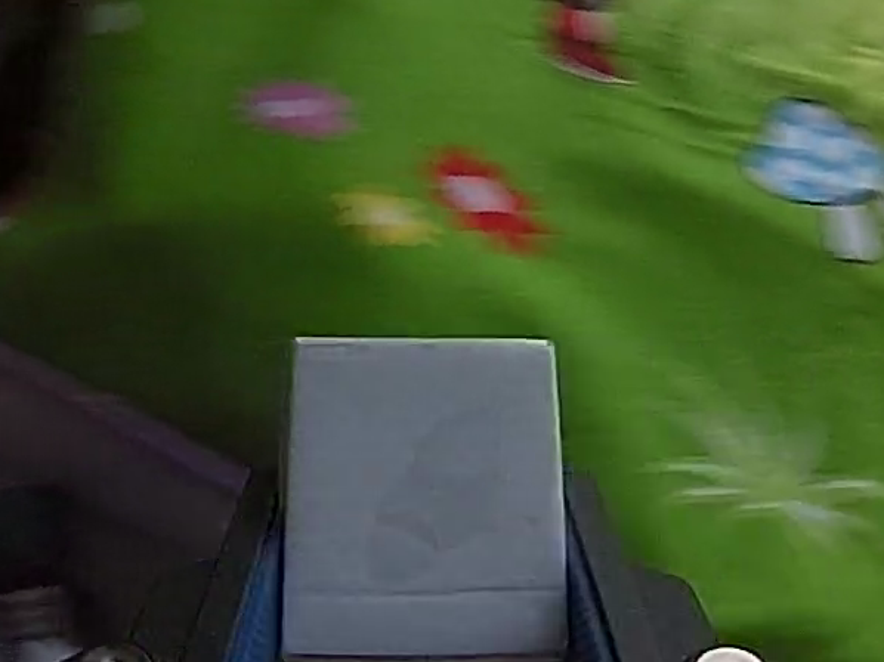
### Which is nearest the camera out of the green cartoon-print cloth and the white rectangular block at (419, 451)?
The white rectangular block.

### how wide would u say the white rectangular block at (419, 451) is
Approx. 3.3 centimetres.

